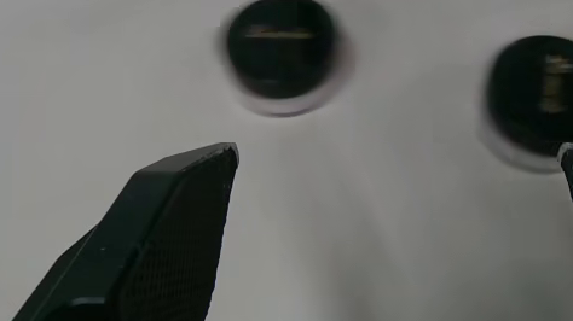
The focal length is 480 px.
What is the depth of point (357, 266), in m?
0.177
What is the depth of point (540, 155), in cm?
18.4
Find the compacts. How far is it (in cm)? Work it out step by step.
Pixel: (285, 51)
Edges: (236, 78), (337, 30)
Span in pixels = √((337 - 236)² + (78 - 30)²) = 112 px
Actual span ≈ 5.0 cm
Depth = focal length · actual span / span in pixels = 480 · 5.0 / 112 = 21.4 cm
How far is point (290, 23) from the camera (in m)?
0.219
